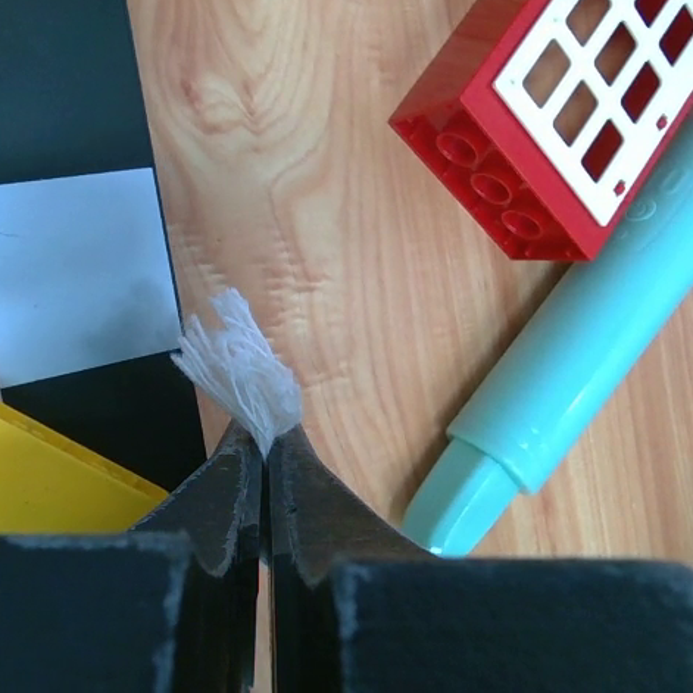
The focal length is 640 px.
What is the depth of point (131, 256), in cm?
15.2
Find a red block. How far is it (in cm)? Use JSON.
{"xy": [543, 108], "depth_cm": 16.3}
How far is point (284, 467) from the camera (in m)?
0.104
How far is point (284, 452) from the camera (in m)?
0.111
